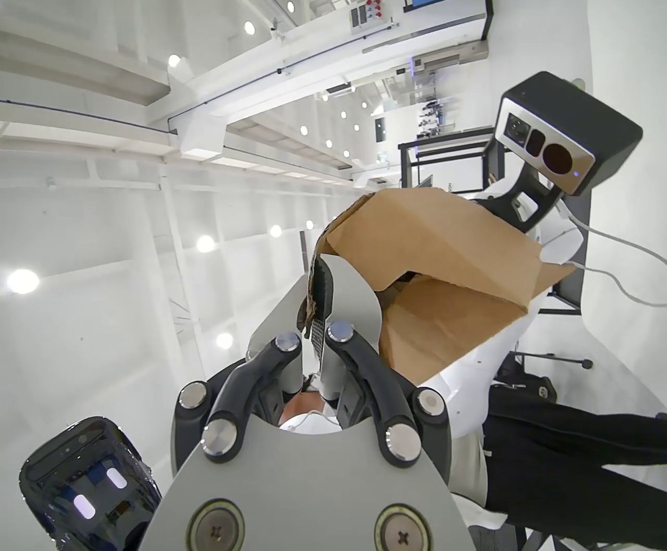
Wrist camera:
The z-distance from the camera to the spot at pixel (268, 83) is 338.2 centimetres.
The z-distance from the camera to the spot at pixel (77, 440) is 35.9 centimetres.
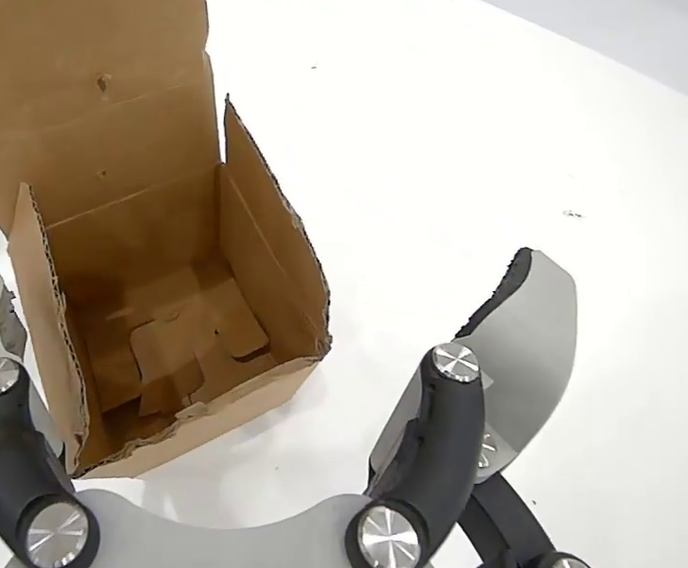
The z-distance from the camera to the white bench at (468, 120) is 29.8 centimetres.
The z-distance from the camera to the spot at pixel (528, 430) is 8.9 centimetres.
